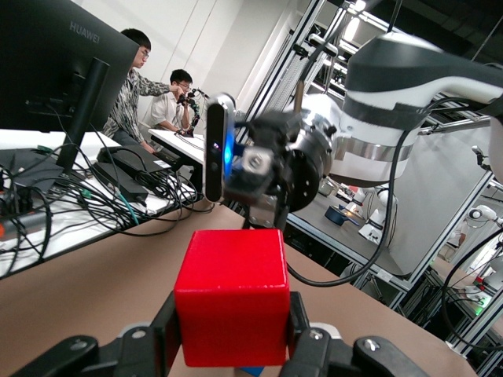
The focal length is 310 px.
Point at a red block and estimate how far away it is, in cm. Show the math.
Position in the image: (231, 287)
Opposite edges: (175, 299), (289, 297)
Size in pixels = √((289 − 175)² + (299 − 297)²) = 114 px
True size ≈ 4.7 cm
Distance from the camera = focal length × true size / size in pixels = 310 × 4.7 / 114 = 12.8 cm
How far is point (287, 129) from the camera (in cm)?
26.6
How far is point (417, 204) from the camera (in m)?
2.317
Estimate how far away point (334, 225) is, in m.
2.270
